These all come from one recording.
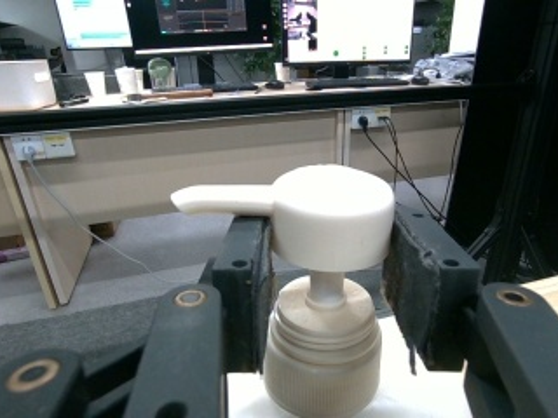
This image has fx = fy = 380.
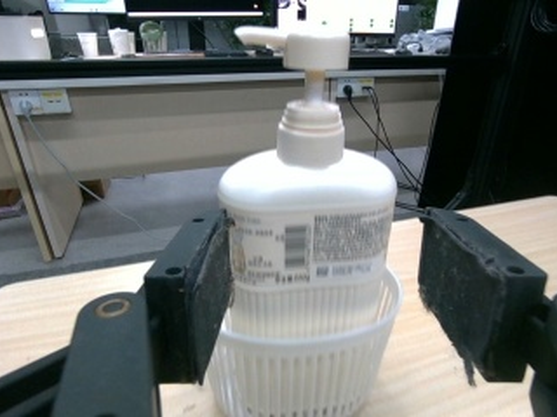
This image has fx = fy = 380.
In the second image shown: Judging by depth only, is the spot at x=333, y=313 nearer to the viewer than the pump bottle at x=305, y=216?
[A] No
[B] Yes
[A] No
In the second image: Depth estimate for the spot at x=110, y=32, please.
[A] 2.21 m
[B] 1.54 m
[B] 1.54 m
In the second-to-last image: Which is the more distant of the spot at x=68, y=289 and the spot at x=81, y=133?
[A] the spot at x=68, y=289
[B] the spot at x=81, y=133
[A] the spot at x=68, y=289
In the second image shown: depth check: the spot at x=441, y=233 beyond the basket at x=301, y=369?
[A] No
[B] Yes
[A] No
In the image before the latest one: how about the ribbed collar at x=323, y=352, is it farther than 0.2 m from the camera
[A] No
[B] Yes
[A] No
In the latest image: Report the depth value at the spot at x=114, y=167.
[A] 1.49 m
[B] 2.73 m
[A] 1.49 m
